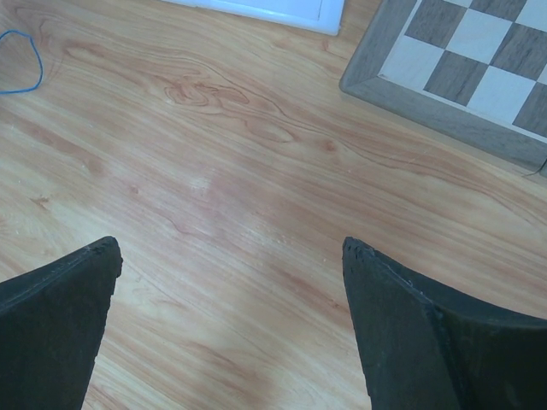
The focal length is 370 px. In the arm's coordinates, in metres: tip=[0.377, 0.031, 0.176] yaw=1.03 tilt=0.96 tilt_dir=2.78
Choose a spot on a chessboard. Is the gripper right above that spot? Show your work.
Chessboard: pixel (491, 64)
Where the gripper would land: (284, 235)
Offset right in the image ~ 0.146 m
Offset up in the image ~ 0.116 m
Image right, in the arm's axes = (cos(yaw), sin(yaw)) = (cos(1.03), sin(1.03)) = (0.515, 0.857)
Image up, in the arm's axes = (-sin(yaw), cos(yaw)) = (-0.857, 0.515)
Move = offset right * image right + offset up * image up = 0.146 * (0.515, 0.857) + 0.116 * (-0.857, 0.515) = (-0.024, 0.185) m
Target = tip + move = (0.377, 0.031) + (-0.024, 0.185) = (0.353, 0.216) m
Distance to move = sqrt((-0.024)**2 + 0.185**2) = 0.187 m
Lined up (within 0.02 m)? 0.187 >= 0.02, so no
